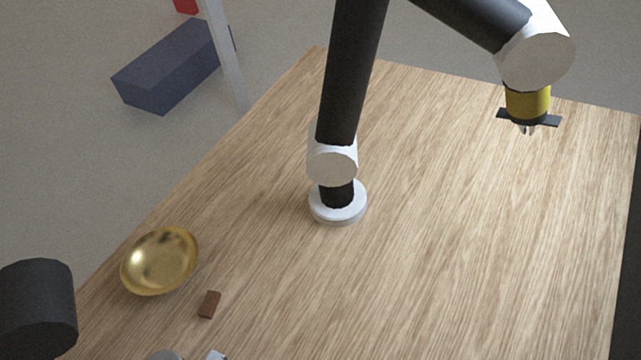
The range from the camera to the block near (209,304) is 86 centimeters.
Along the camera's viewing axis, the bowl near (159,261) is 95 centimeters out.
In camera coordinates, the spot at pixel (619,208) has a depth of 92 centimeters.
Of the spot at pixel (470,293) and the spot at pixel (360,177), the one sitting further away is the spot at pixel (360,177).
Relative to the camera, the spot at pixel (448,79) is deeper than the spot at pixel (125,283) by 40 centimeters.
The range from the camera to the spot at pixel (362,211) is 96 centimeters.
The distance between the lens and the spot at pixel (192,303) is 88 centimeters.
